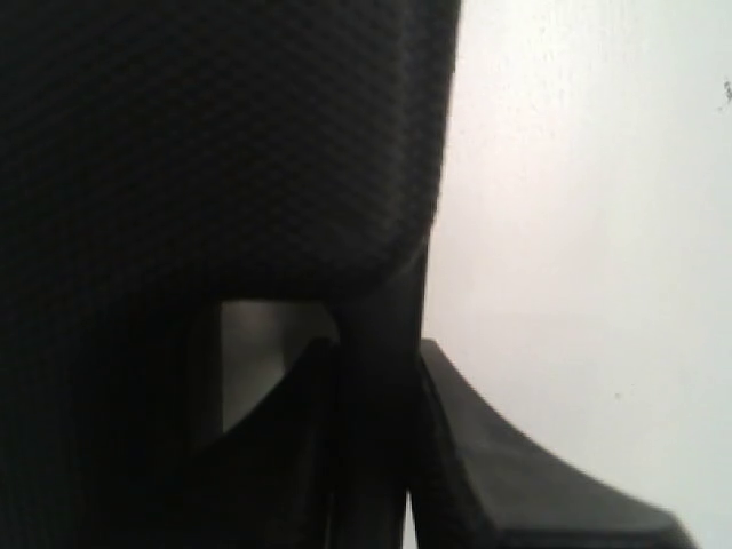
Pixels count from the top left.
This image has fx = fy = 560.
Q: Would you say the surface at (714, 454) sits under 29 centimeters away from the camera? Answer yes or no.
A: Yes.
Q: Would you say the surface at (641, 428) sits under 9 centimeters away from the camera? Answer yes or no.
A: No.
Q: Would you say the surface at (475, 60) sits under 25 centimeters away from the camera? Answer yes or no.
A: Yes.
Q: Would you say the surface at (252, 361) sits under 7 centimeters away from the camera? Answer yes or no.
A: No.
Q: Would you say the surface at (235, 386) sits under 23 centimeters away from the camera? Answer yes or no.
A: Yes.
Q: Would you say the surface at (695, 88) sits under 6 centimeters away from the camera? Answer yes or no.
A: No.
